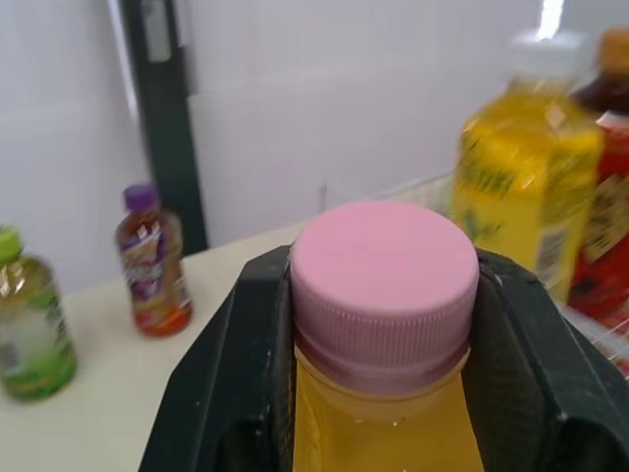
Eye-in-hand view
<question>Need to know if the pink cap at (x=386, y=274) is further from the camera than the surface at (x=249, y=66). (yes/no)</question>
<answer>No.</answer>
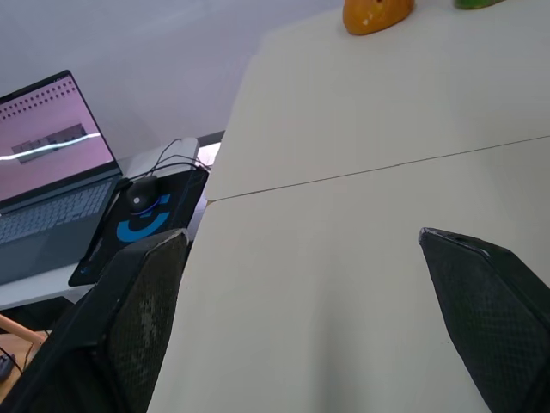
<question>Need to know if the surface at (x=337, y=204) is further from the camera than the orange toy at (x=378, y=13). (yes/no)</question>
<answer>No.</answer>
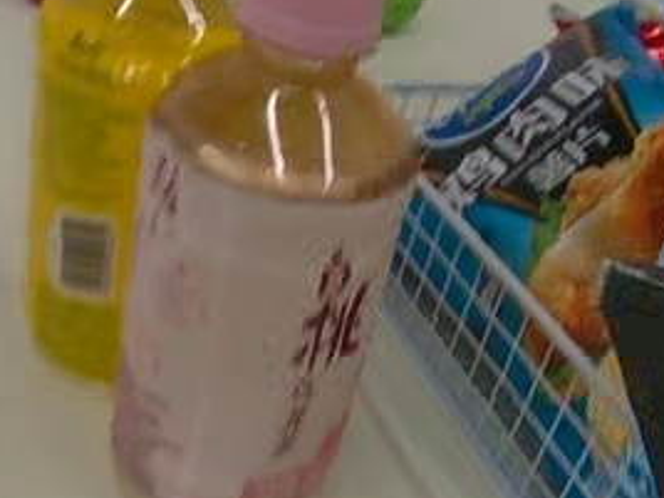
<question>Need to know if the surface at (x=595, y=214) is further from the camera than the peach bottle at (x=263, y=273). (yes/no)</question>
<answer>Yes.</answer>
